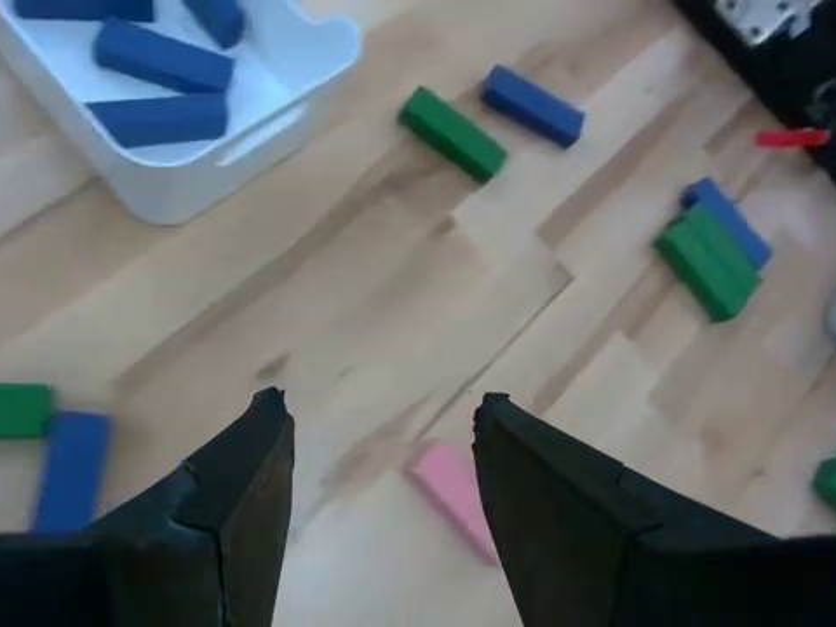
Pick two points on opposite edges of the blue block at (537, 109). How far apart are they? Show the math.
Real size: about 7.5 cm
Edges: (487, 81), (580, 133)
Size in pixels = sqrt((580 - 487)^2 + (133 - 81)^2) = 107 px
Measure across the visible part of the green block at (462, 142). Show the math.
Real size: about 7.4 cm
Edges: (407, 101), (499, 170)
Size in pixels = sqrt((499 - 407)^2 + (170 - 101)^2) = 115 px
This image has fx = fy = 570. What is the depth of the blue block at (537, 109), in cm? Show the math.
Depth = focal length * real size / size in pixels = 570 * 7.5 / 107 = 40.0 cm
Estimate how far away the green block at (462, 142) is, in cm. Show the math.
Depth = focal length * real size / size in pixels = 570 * 7.4 / 115 = 36.7 cm
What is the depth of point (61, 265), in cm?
29.0
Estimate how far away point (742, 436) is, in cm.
37.9
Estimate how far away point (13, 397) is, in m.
0.256
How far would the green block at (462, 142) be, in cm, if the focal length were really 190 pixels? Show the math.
Depth = focal length * real size / size in pixels = 190 * 7.4 / 115 = 12.2 cm
